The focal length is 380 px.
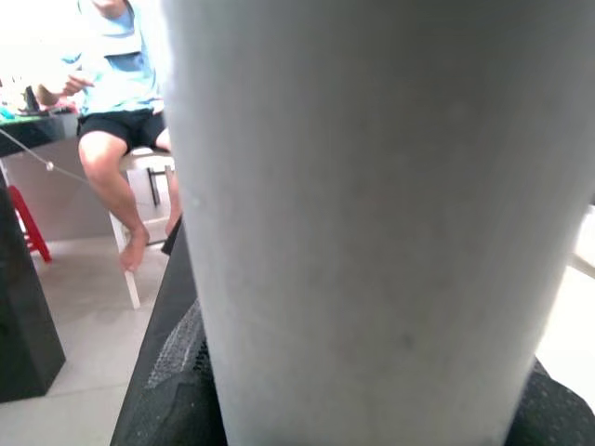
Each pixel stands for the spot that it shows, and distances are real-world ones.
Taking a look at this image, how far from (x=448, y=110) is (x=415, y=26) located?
0.46 inches

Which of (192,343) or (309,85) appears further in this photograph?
(192,343)

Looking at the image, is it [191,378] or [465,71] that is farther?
[191,378]

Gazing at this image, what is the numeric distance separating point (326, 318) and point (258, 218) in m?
0.019

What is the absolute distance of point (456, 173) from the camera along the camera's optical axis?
0.049 m

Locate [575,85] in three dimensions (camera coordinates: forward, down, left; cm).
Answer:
(3.7, -1.3, -2.8)

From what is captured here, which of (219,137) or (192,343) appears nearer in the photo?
(219,137)

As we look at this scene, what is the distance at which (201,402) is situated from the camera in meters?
0.061

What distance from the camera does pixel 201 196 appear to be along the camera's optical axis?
2.38 inches

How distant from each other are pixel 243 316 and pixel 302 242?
1.9 centimetres

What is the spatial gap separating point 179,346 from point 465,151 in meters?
0.061

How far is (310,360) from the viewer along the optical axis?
61 millimetres

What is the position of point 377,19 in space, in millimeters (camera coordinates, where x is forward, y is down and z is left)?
(39, -20, -9)

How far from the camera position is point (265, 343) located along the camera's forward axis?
0.061 meters

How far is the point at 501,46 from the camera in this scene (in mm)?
37

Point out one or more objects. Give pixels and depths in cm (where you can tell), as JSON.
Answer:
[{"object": "person", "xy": [112, 102]}, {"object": "leg", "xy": [372, 205], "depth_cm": 4.9}]

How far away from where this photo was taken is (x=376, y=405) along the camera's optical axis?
0.203 feet

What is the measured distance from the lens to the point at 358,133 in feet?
0.157
